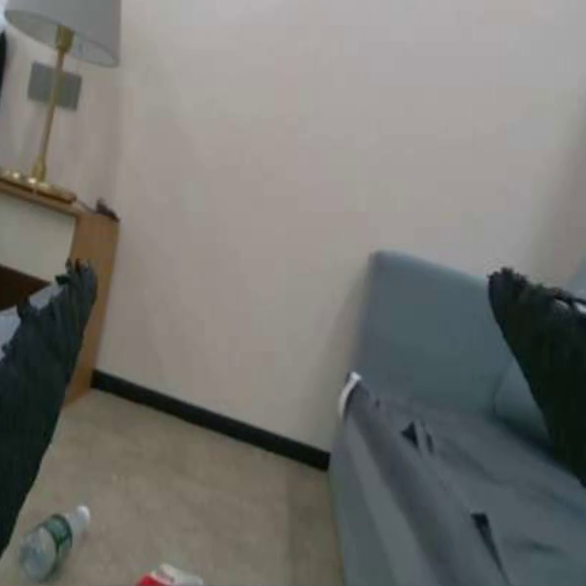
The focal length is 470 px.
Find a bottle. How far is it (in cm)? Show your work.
Position in the image: (46, 546)
Edges: (23, 571), (86, 507)
Size in pixels = sqrt((86 - 23)^2 + (571 - 507)^2) = 90 px
Actual size ≈ 14.7 cm
Distance = focal length * actual size / size in pixels = 470 * 14.7 / 90 = 76.8 cm
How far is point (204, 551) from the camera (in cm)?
97.8
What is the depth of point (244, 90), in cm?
159.6
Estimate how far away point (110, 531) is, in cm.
93.9
